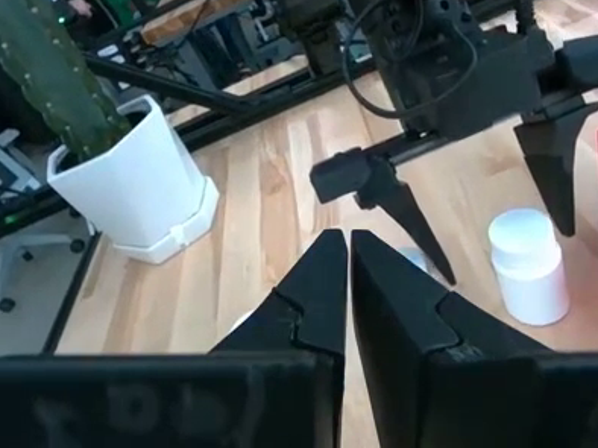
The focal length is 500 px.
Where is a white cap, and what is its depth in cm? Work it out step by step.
Location: (527, 252)
Endpoints: (495, 273), (561, 262)
Size in the image = √((561 − 495)² + (273 − 262)²) = 67 px
True size ≈ 3.7 cm
Depth = focal length × true size ÷ size in the image = 500 × 3.7 ÷ 67 = 27.6 cm
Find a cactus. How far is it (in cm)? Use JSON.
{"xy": [3, 5], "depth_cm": 41.2}
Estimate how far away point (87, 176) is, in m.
0.47
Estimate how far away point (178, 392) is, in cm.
3.4
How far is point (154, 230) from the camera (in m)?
0.52
